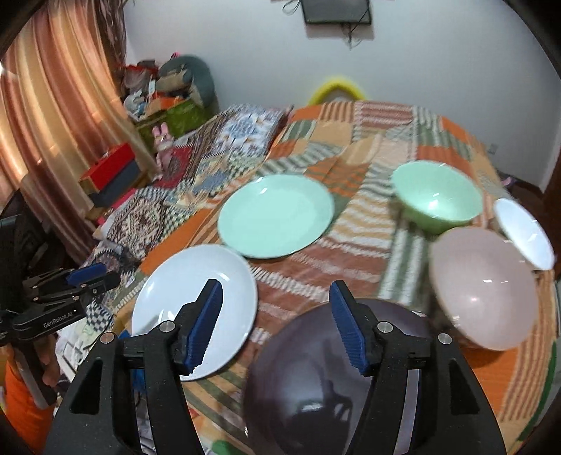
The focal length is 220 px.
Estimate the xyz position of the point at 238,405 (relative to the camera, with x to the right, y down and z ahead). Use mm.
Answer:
(-35, 166, 158)

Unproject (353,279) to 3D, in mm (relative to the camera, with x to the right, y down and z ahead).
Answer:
(89, 53, 228)

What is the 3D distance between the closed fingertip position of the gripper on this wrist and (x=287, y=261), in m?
0.144

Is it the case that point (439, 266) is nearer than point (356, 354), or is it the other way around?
point (356, 354)

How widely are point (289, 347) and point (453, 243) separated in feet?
0.686

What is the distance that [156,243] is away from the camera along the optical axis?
0.580m

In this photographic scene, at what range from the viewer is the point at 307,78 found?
1.149 meters

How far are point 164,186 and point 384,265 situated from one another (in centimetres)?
81.1

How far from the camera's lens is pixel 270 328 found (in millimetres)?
217

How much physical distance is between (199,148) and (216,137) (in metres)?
0.112

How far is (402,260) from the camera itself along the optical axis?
0.220m

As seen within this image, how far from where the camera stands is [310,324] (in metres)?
0.193

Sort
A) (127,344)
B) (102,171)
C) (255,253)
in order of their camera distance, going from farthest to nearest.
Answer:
1. (102,171)
2. (255,253)
3. (127,344)

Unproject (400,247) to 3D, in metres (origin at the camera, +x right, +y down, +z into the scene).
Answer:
(0.153, 0.018, 0.233)

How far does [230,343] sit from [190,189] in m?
0.552

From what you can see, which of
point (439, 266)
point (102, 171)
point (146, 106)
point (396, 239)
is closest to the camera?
point (439, 266)

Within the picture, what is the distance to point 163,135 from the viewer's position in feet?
2.583

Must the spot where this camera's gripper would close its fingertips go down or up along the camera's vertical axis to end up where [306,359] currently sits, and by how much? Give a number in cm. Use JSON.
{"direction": "down", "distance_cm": 7.7}

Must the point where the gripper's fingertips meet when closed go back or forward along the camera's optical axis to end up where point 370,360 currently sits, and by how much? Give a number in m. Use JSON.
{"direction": "back", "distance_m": 0.069}

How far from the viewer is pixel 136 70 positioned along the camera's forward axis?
3.604 ft

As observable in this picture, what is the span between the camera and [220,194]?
1.427ft

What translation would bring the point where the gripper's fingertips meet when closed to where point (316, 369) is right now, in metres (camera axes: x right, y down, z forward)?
(0.036, 0.084, 0.032)

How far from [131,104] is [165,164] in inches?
39.57

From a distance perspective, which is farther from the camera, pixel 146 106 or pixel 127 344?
pixel 146 106

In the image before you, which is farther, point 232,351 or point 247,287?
point 247,287

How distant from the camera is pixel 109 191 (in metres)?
0.728

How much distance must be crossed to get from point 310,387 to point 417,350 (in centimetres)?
13.0
